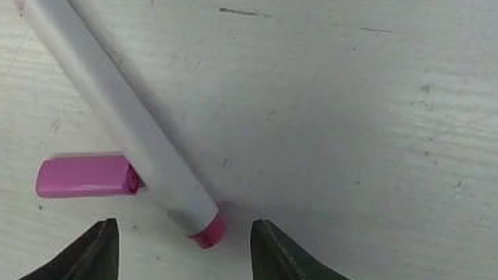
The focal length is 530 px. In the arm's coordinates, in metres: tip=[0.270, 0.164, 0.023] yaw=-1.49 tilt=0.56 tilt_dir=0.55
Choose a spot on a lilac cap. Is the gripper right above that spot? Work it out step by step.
Lilac cap: pixel (105, 176)
Where the gripper would land: (188, 199)
Offset right in the image ≈ -0.027 m
Offset up in the image ≈ 0.004 m
Image right, in the arm's axes = (cos(yaw), sin(yaw)) = (cos(-1.49), sin(-1.49)) = (0.081, -0.997)
Image up, in the arm's axes = (-sin(yaw), cos(yaw)) = (0.997, 0.081)
Move = offset right · image right + offset up · image up = -0.027 · (0.081, -0.997) + 0.004 · (0.997, 0.081) = (0.002, 0.027) m
New position = tip + move = (0.270, 0.164) + (0.002, 0.027) = (0.272, 0.191) m
Length of the move = √(0.002² + 0.027²) = 0.027 m
Lined up (within 0.02 m)? 0.027 ≥ 0.02, so no
